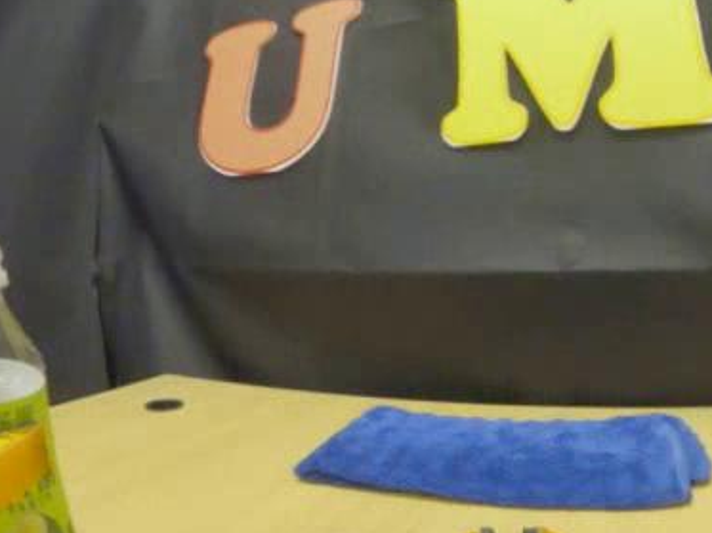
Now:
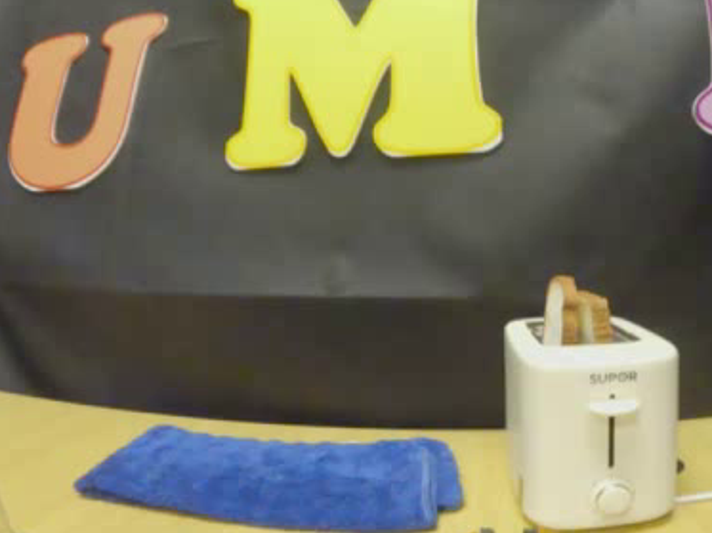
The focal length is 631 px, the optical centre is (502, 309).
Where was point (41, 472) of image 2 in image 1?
[251, 458]
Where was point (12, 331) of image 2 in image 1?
[203, 317]
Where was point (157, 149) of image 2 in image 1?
[364, 130]
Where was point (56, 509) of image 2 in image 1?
[273, 495]
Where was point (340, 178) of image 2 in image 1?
[565, 152]
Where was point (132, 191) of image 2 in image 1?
[338, 173]
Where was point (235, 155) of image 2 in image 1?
[452, 132]
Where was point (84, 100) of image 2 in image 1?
[279, 85]
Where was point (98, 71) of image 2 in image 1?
[291, 56]
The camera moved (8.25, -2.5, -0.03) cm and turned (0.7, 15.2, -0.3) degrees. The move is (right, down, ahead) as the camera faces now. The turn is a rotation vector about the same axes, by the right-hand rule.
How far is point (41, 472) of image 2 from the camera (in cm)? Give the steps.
Match in image 1: (251, 458)
Lens distortion: too large to triangulate
Depth by eye: about 53.5 cm
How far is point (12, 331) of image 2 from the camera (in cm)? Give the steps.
Match in image 1: (203, 317)
Lens distortion: too large to triangulate
Depth by eye: about 84.4 cm
